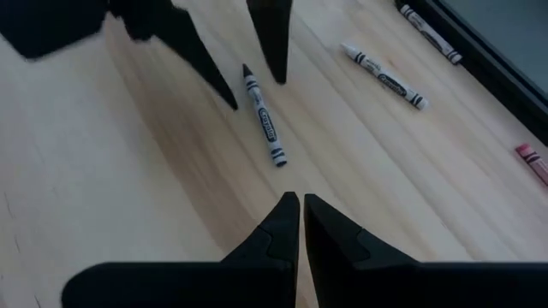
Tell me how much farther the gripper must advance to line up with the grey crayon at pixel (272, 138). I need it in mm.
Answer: Looks like 101 mm.
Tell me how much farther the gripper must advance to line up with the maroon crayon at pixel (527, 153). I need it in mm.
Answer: Looks like 120 mm.
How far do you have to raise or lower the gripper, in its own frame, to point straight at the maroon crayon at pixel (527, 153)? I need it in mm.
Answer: Go 22 mm down.
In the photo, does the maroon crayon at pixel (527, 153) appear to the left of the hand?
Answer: No
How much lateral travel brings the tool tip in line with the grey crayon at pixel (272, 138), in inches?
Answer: My estimate is 0.6 in left.
